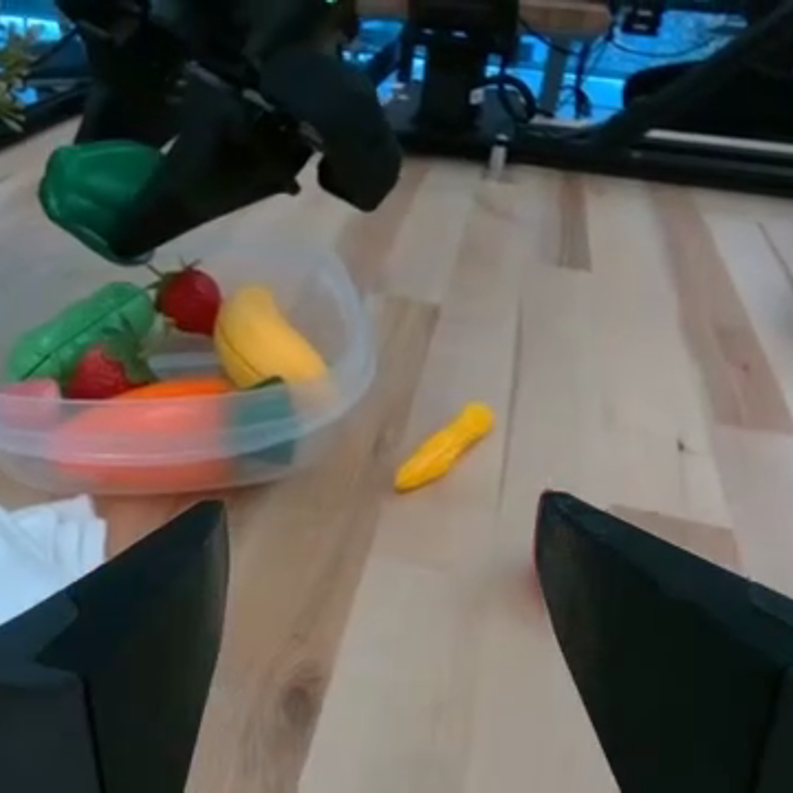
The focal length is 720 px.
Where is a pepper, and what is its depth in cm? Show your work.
Pixel: (106, 197)
Endpoints: (76, 239), (111, 141)
Apparent size = sqrt((111 - 76)^2 + (239 - 141)^2) = 104 px
Physical size ≈ 4.3 cm
Depth = focal length * physical size / apparent size = 720 * 4.3 / 104 = 29.8 cm
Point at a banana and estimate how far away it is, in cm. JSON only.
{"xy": [269, 349], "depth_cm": 31.2}
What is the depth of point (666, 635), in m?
0.073
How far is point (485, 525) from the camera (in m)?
0.280
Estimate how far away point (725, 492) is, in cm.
30.2
